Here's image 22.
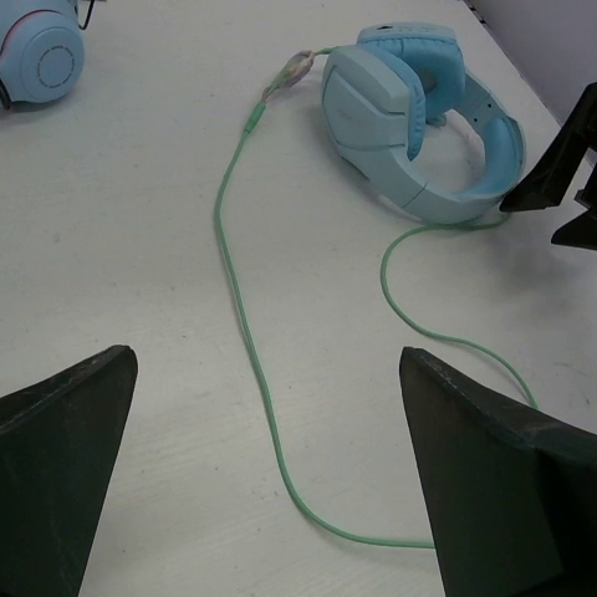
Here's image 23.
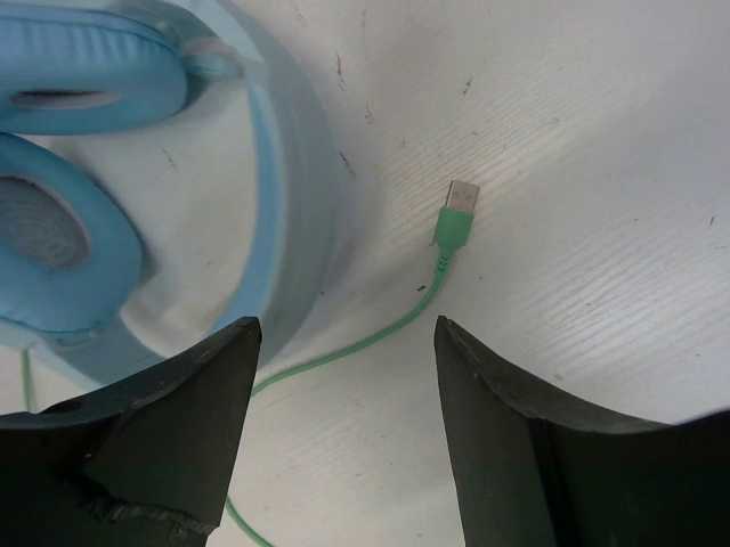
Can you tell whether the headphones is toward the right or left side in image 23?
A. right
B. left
B. left
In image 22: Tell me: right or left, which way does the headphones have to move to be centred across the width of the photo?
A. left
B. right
A. left
